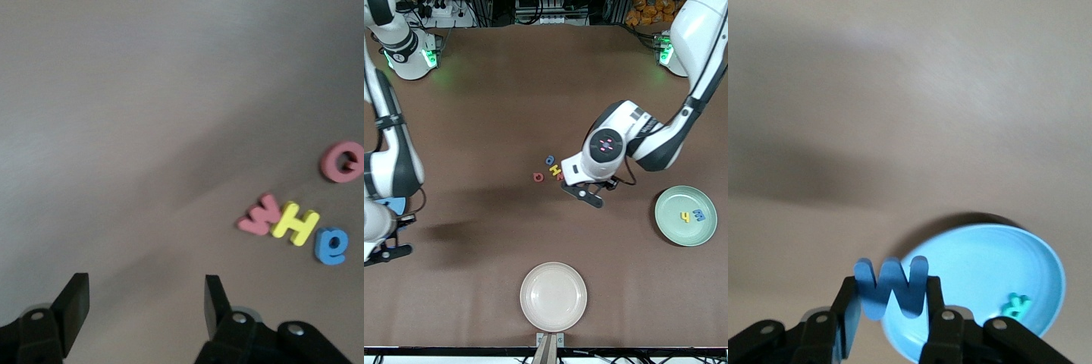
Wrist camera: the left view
In this wrist-cam shot, is the leftover letters @ (295, 221) on the left or the right side of the fingers?
right
With 20 cm more along my pointing direction, would I still be short of the leftover letters @ (295, 221)?
nope
